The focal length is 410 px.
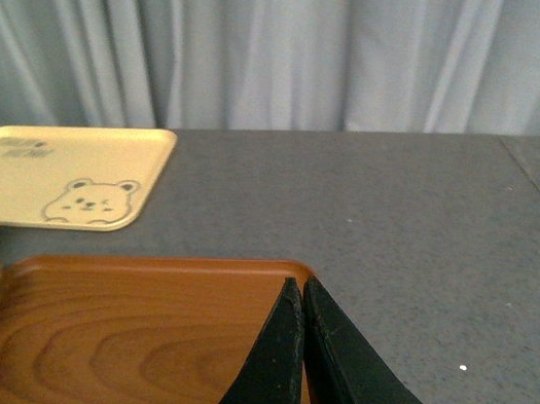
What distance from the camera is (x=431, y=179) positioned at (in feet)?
1.75

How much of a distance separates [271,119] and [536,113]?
0.40 m

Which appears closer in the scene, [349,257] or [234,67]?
[349,257]

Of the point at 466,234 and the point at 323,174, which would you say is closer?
the point at 466,234

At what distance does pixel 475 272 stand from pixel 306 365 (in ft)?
1.22

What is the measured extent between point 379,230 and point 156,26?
1.348 ft

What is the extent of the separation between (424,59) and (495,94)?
0.13 m

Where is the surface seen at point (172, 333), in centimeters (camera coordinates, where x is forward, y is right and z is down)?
(34.8, -8.3, 11.2)

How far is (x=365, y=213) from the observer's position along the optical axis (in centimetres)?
48.1

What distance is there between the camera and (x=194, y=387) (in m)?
0.31

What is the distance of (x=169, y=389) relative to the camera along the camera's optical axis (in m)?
0.31

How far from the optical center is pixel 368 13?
52.1 centimetres

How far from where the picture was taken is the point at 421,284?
394mm

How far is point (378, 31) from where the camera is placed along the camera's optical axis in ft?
1.73

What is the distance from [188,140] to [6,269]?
309mm

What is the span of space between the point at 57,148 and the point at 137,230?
0.25 m

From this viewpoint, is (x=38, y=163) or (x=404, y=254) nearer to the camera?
(x=404, y=254)

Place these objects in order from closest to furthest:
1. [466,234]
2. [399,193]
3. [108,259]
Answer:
[108,259] → [466,234] → [399,193]

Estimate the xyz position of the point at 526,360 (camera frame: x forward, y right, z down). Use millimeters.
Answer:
(329, 206, 128)

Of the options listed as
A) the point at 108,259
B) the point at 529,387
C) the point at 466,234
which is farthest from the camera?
the point at 466,234

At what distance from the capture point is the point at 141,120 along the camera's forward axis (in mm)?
654

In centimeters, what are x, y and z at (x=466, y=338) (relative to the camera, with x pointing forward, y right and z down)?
(34.5, 16.6, 11.6)

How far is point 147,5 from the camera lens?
1.817 ft
